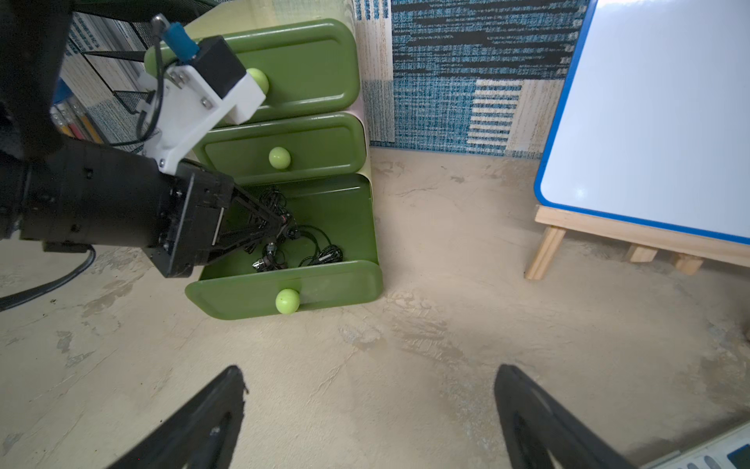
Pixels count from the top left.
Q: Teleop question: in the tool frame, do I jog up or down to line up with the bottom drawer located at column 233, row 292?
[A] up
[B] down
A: B
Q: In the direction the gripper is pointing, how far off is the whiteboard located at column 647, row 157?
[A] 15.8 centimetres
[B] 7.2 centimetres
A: A
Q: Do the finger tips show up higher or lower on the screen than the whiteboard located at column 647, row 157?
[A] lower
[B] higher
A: A
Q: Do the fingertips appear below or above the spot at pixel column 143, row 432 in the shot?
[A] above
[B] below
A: A
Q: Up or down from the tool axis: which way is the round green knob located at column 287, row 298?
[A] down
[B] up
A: A
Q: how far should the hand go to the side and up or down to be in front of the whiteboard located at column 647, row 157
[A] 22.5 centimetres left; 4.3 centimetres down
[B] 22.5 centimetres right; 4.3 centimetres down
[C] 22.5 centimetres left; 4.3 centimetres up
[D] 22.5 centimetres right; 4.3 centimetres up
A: D
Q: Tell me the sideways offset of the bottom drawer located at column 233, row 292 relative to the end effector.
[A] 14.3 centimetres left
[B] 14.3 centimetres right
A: A
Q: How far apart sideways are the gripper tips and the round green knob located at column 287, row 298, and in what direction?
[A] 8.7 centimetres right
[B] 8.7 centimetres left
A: B
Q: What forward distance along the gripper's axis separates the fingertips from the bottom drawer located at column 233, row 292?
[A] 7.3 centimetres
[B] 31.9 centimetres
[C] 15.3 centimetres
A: C
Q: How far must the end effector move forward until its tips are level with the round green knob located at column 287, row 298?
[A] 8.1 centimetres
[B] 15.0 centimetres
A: B
